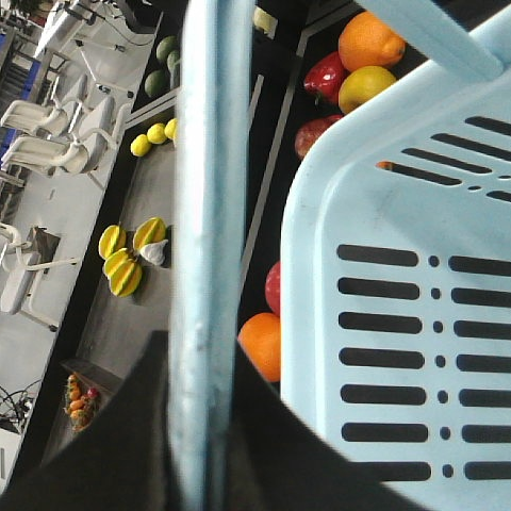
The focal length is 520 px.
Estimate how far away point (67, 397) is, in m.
1.341
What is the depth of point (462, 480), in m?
0.250
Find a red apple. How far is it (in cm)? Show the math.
Pixel: (273, 281)
Edge pixels: (272, 267), (272, 310)
Apparent size = 310 - 267 = 43 px
Real size ≈ 6.1 cm
Depth = focal length × real size / apparent size = 520 × 6.1 / 43 = 73.8 cm
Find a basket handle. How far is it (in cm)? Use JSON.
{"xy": [417, 20], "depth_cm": 14.8}
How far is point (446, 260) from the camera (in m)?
0.270
